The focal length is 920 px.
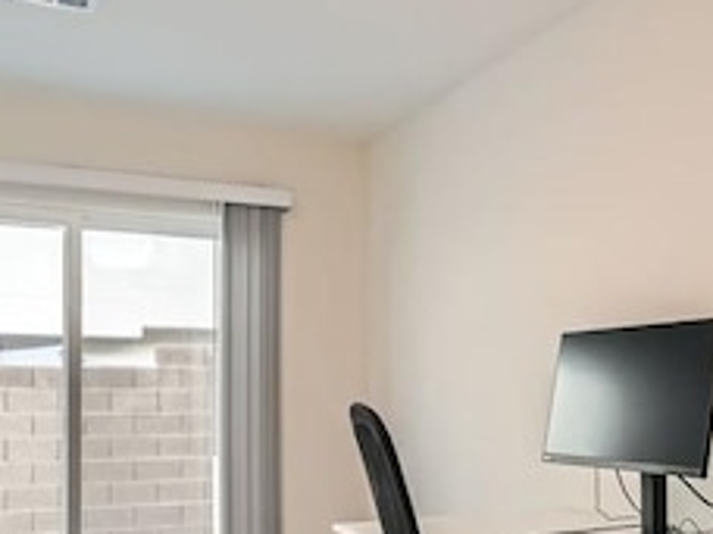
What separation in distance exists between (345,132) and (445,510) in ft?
6.21

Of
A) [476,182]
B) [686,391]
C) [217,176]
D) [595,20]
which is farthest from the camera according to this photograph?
[217,176]

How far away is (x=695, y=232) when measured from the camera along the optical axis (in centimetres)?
252

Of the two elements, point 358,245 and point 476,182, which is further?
point 358,245

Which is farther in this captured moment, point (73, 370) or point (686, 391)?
point (73, 370)

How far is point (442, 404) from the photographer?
3775mm

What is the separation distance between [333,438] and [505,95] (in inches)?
73.9

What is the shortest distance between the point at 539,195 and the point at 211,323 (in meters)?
1.88

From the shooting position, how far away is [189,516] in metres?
4.26

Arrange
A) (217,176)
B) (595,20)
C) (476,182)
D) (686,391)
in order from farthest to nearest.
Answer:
(217,176), (476,182), (595,20), (686,391)

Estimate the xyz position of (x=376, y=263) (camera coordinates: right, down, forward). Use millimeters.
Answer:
(110, 6, 4503)

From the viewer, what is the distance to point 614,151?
113 inches

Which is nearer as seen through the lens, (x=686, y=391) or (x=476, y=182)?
(x=686, y=391)

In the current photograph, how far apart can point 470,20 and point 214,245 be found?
182cm

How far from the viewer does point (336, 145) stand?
4669mm

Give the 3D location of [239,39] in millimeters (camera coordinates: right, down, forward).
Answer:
(-399, -778, 3432)

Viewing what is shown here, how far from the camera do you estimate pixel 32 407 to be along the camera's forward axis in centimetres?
411

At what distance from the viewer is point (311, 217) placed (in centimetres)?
456

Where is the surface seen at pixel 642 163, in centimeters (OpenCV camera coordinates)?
(85, -29, 274)

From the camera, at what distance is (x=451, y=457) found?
3.65m

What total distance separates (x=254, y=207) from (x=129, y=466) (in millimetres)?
1327

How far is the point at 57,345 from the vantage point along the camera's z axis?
13.7 ft

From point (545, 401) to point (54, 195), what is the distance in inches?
92.4
